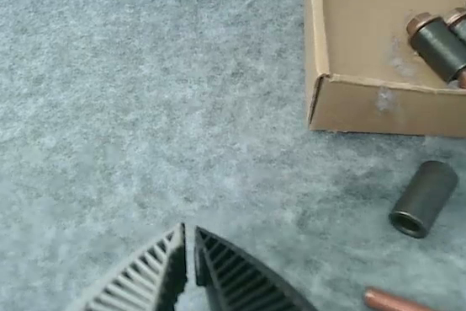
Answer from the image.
From end to end, how long is the sleeve at [425, 198]?
=> About 3.7 cm, I think.
need distance the sleeve at [425, 198] to the box at [379, 107]
=> Around 4.4 cm, point to point.
